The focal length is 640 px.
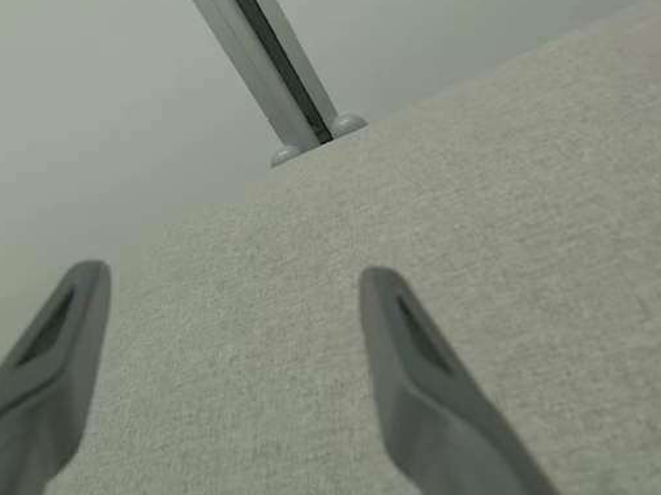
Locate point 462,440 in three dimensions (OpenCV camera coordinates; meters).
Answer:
(0.015, 0.022, 0.076)

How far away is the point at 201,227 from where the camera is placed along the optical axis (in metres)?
0.397

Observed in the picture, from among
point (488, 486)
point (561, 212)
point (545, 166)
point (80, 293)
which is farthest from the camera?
point (545, 166)

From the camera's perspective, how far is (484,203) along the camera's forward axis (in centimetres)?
27.6

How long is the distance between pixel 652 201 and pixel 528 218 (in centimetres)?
4.1

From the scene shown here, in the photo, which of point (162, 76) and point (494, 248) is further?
point (162, 76)

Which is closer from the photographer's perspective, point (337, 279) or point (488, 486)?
point (488, 486)

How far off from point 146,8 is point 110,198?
236 millimetres

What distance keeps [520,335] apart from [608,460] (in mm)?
50

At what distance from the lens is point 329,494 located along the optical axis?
201 millimetres

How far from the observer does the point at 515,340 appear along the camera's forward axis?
0.703 feet

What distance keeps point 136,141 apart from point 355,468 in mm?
582

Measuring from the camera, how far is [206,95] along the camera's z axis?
0.676 metres

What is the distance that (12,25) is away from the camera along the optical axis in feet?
2.041

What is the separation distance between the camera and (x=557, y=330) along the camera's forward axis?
0.211 metres

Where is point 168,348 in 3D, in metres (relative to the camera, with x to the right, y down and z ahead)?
(-0.077, 0.048, 0.297)

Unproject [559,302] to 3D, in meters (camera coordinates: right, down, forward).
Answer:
(0.074, 0.018, 0.219)

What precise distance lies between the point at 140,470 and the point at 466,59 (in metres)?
0.550

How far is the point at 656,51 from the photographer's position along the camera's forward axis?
312 mm

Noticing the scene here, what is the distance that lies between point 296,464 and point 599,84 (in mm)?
222

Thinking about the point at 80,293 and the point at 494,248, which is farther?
the point at 494,248

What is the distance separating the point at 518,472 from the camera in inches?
2.82

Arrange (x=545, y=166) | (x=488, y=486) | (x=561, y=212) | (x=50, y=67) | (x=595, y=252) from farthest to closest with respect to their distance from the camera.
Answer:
(x=50, y=67) → (x=545, y=166) → (x=561, y=212) → (x=595, y=252) → (x=488, y=486)
